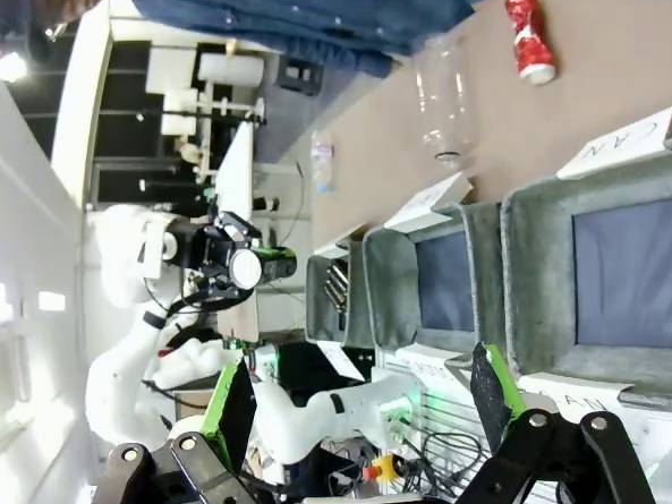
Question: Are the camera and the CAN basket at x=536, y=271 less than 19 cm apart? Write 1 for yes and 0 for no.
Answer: 0

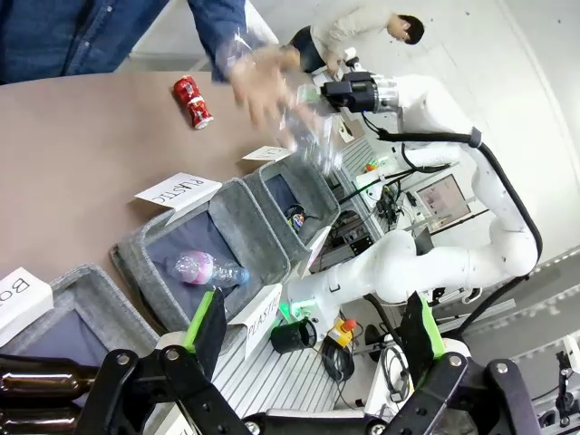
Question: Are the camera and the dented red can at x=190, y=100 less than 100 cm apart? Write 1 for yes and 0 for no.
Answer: 1

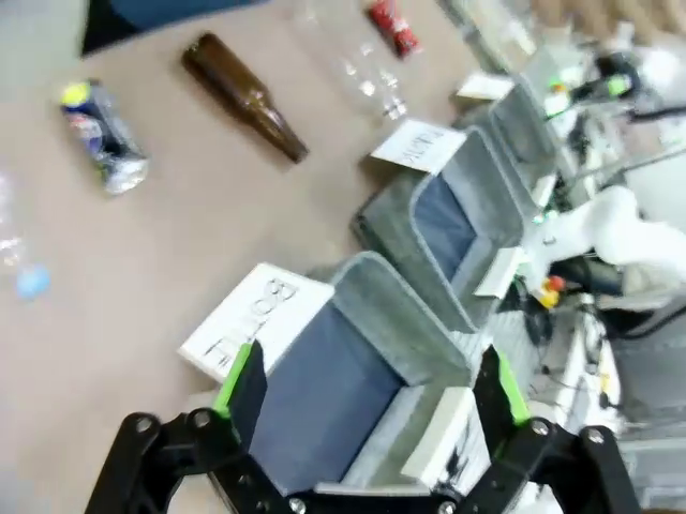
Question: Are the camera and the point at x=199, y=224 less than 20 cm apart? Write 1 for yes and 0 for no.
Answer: 0

